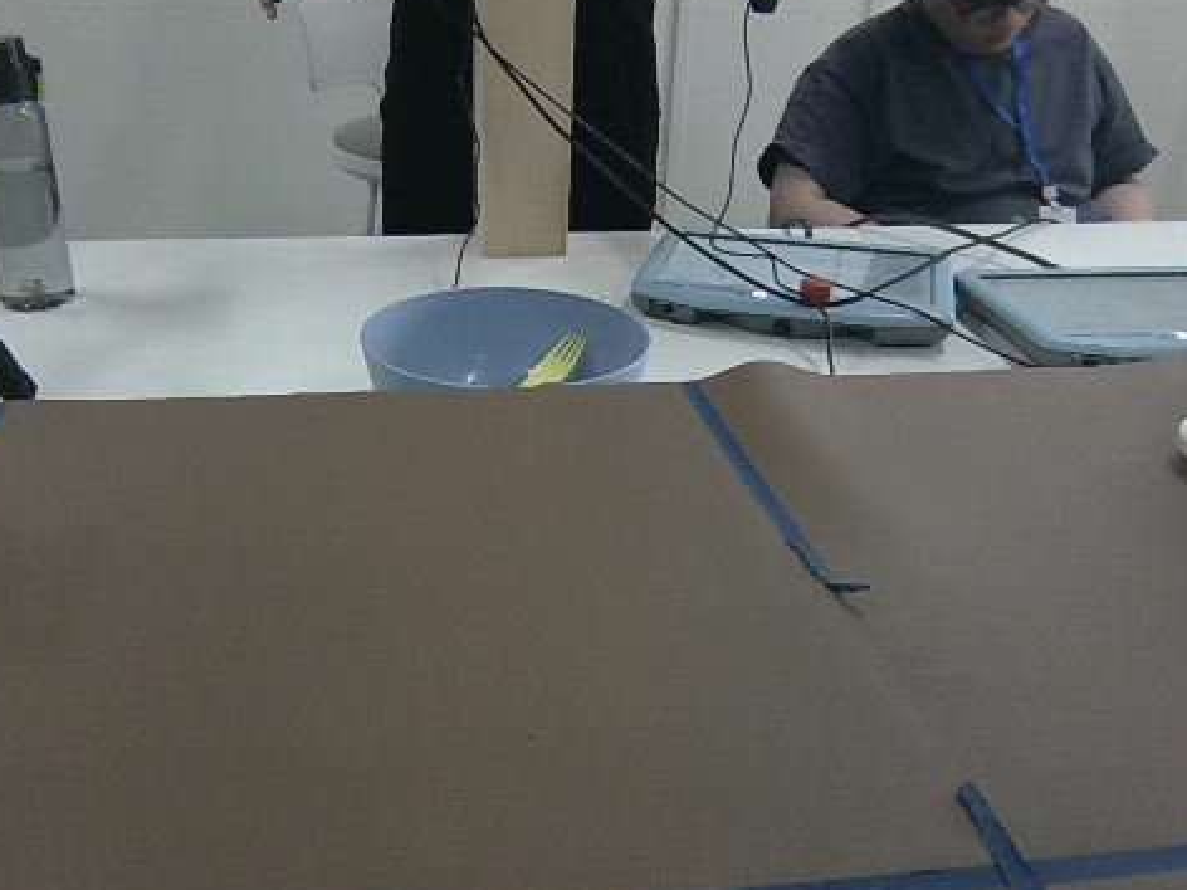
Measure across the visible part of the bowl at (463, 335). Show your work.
True size ≈ 19.4 cm
Edge pixels: (360, 338), (647, 338)
Size in the image = 647 - 360 = 287 px
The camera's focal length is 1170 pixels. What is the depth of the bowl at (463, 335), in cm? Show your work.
Distance = focal length * true size / size in the image = 1170 * 19.4 / 287 = 79.1 cm
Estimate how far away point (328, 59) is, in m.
1.934
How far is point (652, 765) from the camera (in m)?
0.407
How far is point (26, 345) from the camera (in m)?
0.998
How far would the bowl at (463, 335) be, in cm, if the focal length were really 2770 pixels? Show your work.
Distance = focal length * true size / size in the image = 2770 * 19.4 / 287 = 187.2 cm
